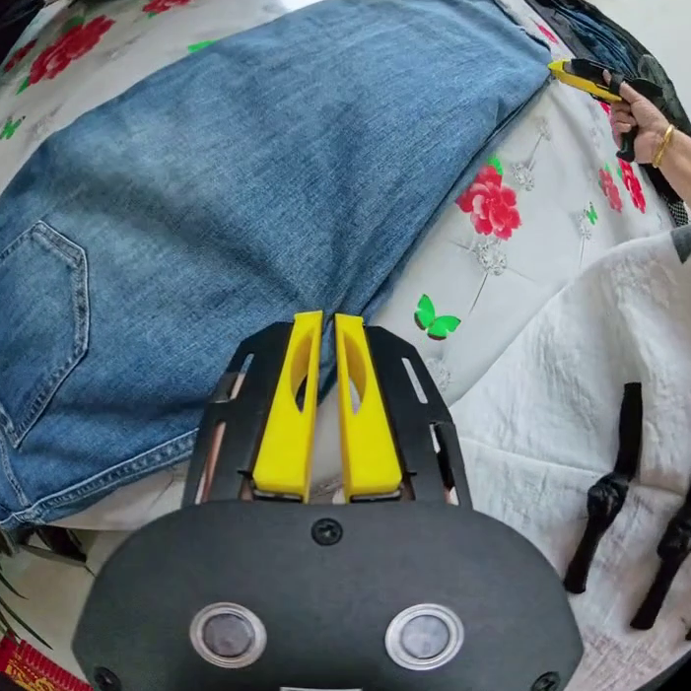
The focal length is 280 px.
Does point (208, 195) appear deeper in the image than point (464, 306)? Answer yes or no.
no
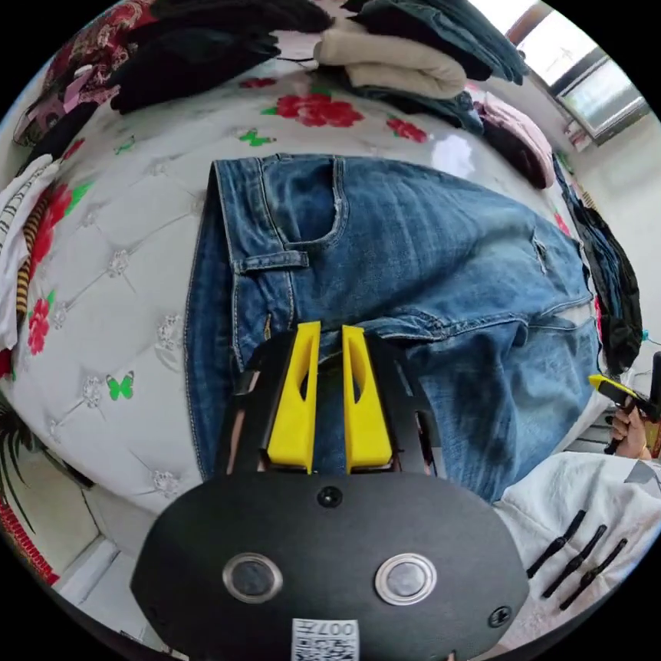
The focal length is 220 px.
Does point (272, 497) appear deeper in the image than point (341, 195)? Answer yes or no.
no
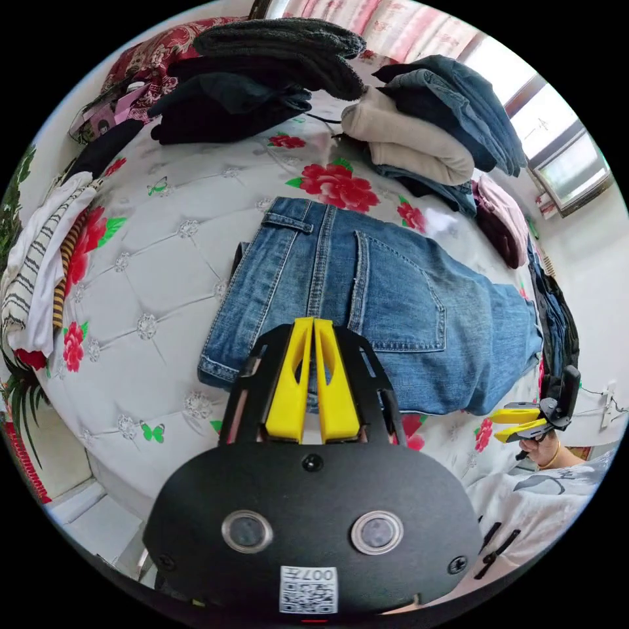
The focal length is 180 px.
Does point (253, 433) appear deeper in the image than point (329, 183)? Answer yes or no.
no
